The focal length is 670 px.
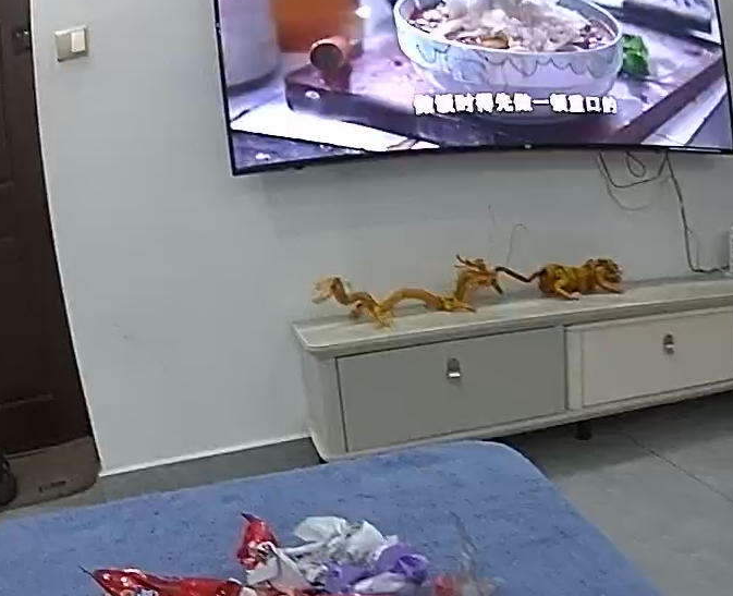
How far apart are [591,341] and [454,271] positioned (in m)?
0.416

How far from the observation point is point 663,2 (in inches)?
70.71

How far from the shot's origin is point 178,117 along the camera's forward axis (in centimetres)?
162.2

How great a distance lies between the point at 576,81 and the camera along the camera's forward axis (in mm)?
1764

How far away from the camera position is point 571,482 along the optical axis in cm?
155.4

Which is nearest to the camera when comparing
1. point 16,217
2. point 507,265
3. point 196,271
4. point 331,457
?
point 331,457

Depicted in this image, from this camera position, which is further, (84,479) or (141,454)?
(84,479)

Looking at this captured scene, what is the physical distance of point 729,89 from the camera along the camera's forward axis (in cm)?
188.0

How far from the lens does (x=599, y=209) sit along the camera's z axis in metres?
1.906

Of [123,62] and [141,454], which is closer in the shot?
[123,62]

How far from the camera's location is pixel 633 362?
1683mm

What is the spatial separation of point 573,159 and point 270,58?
2.931 ft

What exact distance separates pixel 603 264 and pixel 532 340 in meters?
0.385

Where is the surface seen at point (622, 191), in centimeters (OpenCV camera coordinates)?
(76.6, -35.0, 192.0)

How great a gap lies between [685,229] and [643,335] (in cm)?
53.9

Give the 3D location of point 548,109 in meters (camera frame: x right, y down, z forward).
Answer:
(0.490, -0.537, 1.757)

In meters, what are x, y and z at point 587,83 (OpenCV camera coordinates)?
(0.614, -0.636, 1.774)

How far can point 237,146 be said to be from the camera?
1.593 metres

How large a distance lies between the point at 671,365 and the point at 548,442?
41.7cm

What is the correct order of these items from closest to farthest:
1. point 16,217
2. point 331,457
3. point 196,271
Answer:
point 331,457
point 196,271
point 16,217

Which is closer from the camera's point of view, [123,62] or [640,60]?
[123,62]

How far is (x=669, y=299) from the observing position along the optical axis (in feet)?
5.621

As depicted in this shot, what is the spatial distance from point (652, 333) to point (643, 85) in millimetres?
752
